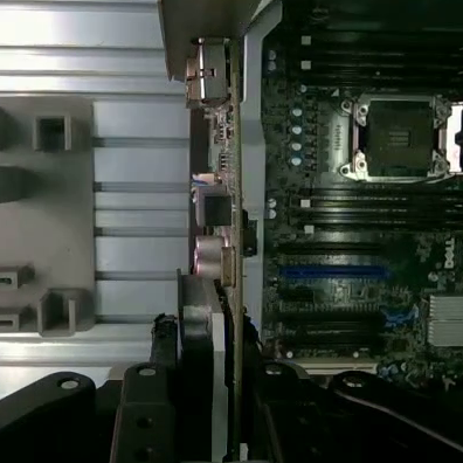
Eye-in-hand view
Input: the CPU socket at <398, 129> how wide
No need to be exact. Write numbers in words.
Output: Eight centimetres.
